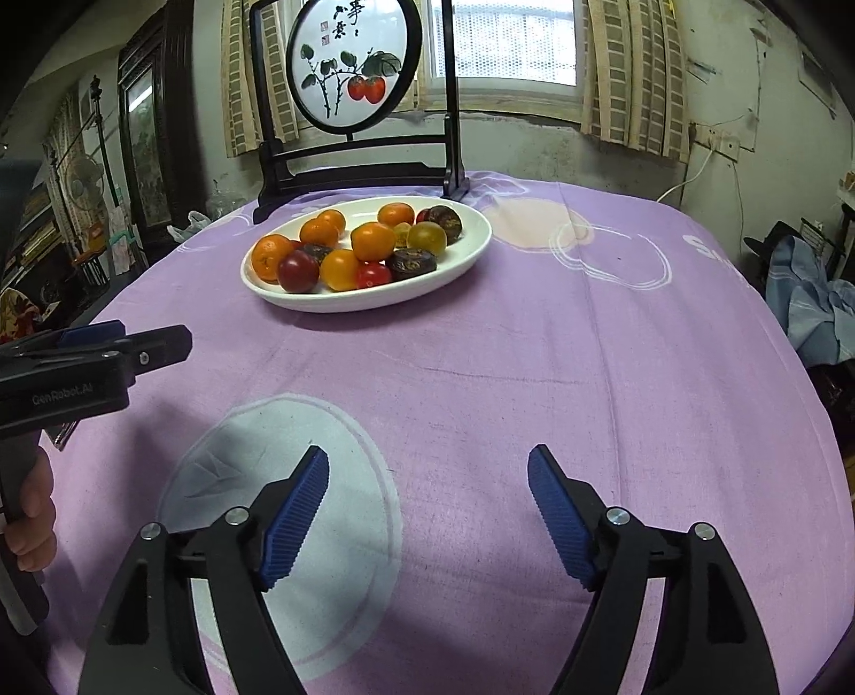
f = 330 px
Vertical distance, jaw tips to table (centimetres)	3.5
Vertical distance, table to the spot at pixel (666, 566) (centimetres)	7.5
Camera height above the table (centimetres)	15.2
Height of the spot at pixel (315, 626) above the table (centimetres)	0.0
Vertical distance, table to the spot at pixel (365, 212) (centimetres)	1.7
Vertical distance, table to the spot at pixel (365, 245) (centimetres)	4.9
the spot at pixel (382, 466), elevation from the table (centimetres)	0.0
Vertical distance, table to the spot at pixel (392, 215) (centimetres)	2.9
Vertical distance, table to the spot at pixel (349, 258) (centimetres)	3.7
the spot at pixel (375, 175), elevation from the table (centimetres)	4.2
